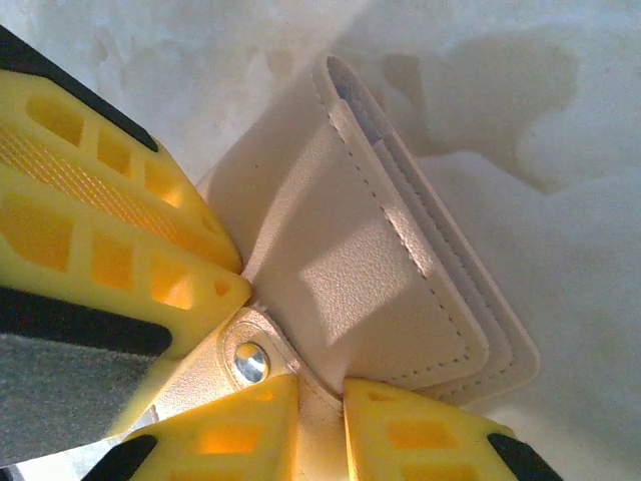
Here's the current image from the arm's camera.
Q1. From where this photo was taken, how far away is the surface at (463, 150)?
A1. Around 82 millimeters

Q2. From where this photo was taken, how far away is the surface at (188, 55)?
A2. Around 128 millimeters

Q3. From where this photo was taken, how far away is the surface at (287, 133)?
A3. Around 86 millimeters

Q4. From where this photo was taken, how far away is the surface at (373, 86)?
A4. Around 92 millimeters

